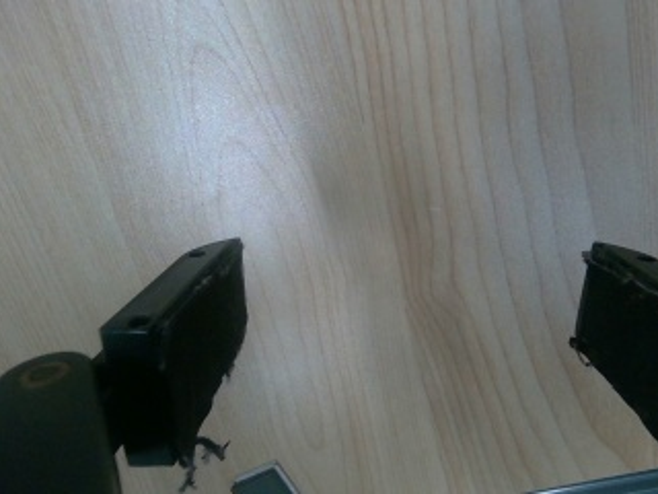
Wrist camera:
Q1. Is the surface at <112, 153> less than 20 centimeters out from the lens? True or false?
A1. true

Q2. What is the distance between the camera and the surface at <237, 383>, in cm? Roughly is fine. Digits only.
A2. 18

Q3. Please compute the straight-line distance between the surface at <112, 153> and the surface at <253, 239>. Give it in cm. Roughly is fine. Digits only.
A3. 5

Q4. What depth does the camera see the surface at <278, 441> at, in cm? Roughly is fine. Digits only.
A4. 19

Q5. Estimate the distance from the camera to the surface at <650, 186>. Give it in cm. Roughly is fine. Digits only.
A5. 14

